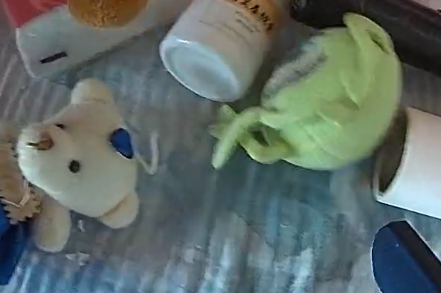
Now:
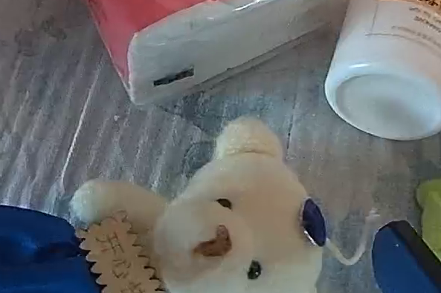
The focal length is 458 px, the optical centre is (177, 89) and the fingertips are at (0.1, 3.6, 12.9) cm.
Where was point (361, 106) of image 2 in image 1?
[188, 73]
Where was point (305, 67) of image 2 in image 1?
[155, 48]
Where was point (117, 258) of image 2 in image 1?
[3, 164]
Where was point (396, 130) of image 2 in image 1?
[214, 93]
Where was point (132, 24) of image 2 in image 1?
[17, 20]
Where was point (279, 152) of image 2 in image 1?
[111, 101]
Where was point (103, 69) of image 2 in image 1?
[16, 56]
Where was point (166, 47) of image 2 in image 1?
[42, 36]
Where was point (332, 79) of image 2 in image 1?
[162, 52]
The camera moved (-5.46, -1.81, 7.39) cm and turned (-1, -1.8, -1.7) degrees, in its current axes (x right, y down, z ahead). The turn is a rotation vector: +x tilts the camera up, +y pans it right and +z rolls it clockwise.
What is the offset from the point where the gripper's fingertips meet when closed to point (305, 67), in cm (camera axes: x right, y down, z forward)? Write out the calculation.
Same point in image 1: (155, 48)
Lens distortion: small
Without the rotation = (155, 48) rotated by (1, 1.8, 1.7) degrees = (171, 40)
Parallax in x = 171 - 305 = -134 px
Pixels from centre = 171 - 177 = -6 px
Depth = (focal length * move right - pixels from centre * move ahead) / parallax = (458 * (-5.46) - (-6) * 7.39) / (-134) = (-2500.68 - (-44.34)) / (-134) = -2456.34 / (-134) = 18.3 cm
Right of the camera: about 5.3 cm
Down from the camera: about -0.9 cm
From the fingertips = (right, down, depth) - fingertips = (5.3, -0.9, 18.3) - (0.1, 3.6, 12.9) = (5.2, -4.5, 5.4) cm
Is that point where the fingertips would close? no
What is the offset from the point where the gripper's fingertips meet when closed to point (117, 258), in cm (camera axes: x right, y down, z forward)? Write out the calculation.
Same point in image 1: (3, 164)
Lens distortion: large, but it has little effect on this depth
Without the rotation = (3, 164) rotated by (1, 1.8, 1.7) degrees = (18, 150)
Parallax in y = 150 - 258 = -108 px
Pixels from centre = 150 - 89 = 61 px
Depth = (focal length * move down - pixels from centre * move ahead) / parallax = (458 * (-1.81) - 61 * 7.39) / (-108) = (-828.98 - 450.79) / (-108) = -1279.77 / (-108) = 11.8 cm
Right of the camera: about -1.7 cm
Down from the camera: about 4.7 cm
From the fingertips = (right, down, depth) - fingertips = (-1.7, 4.7, 11.8) - (0.1, 3.6, 12.9) = (-1.8, 1.1, -1.1) cm
Is that point where the fingertips would close? yes
